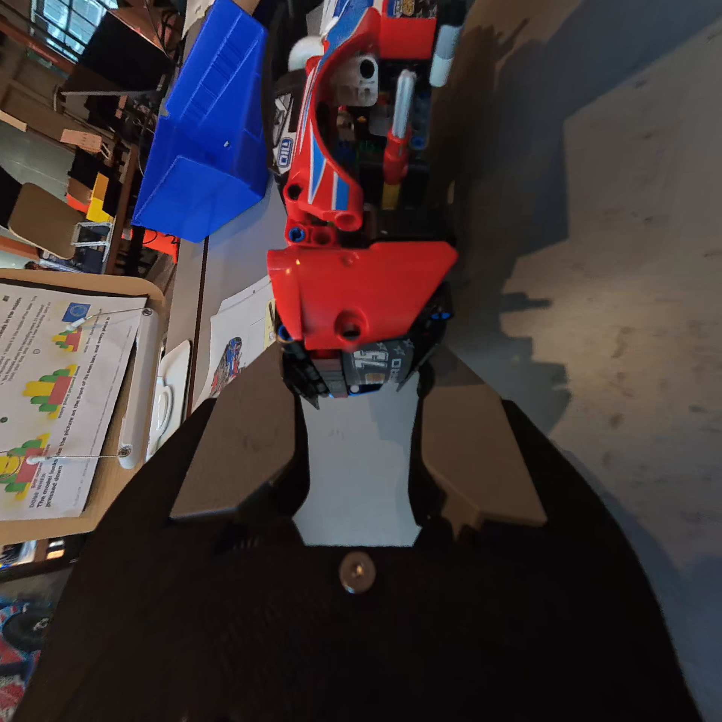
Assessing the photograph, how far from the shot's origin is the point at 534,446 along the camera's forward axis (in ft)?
0.251

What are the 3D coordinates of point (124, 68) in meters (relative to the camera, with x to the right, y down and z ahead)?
(-0.524, -0.648, 0.671)

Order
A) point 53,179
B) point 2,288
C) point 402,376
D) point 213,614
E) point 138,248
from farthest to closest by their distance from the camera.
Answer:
point 53,179
point 138,248
point 2,288
point 402,376
point 213,614

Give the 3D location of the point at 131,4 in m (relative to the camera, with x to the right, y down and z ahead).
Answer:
(-1.756, -2.720, 2.313)

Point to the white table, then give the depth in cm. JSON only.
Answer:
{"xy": [234, 266], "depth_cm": 43.6}

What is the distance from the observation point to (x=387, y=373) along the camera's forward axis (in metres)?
0.104

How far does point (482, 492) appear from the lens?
0.066 m

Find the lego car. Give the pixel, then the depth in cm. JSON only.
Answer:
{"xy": [363, 219], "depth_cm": 8.6}

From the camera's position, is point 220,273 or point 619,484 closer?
point 619,484

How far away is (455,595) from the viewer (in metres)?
0.047

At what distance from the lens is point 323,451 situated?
0.233 metres

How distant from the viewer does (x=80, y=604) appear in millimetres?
49

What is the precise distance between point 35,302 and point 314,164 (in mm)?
524

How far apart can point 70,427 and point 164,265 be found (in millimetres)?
4212

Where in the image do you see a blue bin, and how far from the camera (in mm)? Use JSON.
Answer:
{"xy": [211, 129], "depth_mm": 544}

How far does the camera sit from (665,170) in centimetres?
12.5

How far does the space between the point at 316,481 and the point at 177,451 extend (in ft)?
0.564

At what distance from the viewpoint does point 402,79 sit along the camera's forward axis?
79 mm

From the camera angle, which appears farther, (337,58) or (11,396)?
(11,396)

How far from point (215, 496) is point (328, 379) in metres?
0.052
